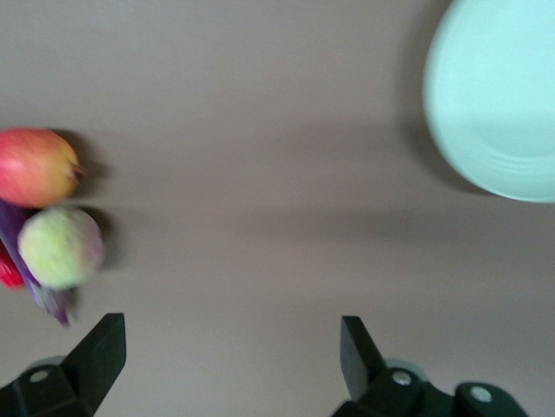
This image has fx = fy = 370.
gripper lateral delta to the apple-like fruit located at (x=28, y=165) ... left 192 mm
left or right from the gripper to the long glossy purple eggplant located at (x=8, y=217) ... left
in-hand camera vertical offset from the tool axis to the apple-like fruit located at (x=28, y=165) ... up 63 mm
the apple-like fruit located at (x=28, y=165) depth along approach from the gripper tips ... 168 mm
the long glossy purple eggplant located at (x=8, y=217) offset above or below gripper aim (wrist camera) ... up 7 mm
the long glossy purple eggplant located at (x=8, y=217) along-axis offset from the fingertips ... 215 mm
